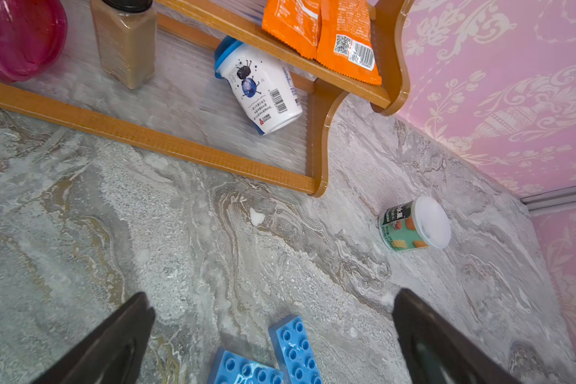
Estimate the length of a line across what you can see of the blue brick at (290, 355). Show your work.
Actual size ≈ 3.5 cm
Edges: (277, 359), (312, 349)
Size in pixels = sqrt((312 - 277)^2 + (359 - 349)^2) = 36 px
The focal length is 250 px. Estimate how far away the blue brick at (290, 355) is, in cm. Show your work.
Distance from the camera = focal length * actual size / size in pixels = 250 * 3.5 / 36 = 24.3 cm
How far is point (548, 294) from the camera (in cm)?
55.0
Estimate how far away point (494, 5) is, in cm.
37.9
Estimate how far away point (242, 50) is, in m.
0.288
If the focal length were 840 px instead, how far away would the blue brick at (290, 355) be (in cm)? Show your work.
Distance from the camera = focal length * actual size / size in pixels = 840 * 3.5 / 36 = 81.7 cm
